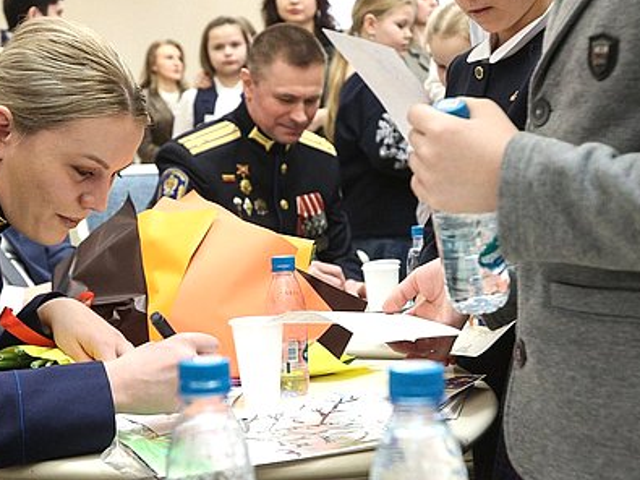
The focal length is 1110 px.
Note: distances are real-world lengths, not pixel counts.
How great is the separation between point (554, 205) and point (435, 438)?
0.24 metres

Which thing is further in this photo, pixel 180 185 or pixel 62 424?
pixel 180 185

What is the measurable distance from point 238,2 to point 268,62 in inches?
275

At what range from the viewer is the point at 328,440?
130 centimetres

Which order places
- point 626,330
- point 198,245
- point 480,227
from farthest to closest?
point 198,245, point 480,227, point 626,330

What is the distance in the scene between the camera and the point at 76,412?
4.17ft

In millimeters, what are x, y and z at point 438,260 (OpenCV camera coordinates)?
(187, 32, 1774)

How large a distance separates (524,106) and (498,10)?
0.93ft

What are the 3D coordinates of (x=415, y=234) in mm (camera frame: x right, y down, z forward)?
(197, -12, 2315)

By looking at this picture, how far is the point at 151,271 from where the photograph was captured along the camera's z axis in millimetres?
1781

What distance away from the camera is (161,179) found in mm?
3221

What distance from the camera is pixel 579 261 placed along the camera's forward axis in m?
0.93

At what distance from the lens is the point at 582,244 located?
2.99ft

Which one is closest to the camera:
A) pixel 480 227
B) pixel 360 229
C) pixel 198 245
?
pixel 480 227

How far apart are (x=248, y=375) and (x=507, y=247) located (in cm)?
63

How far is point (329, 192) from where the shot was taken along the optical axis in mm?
3491

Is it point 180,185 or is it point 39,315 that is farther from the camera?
point 180,185

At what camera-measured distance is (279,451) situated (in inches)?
49.4

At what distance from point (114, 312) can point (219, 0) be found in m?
8.61

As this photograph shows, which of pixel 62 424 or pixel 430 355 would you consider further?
pixel 430 355

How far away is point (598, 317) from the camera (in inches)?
38.5

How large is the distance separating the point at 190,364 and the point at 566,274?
40cm

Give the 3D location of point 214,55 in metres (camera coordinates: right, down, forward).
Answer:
(-0.56, -0.97, 5.88)
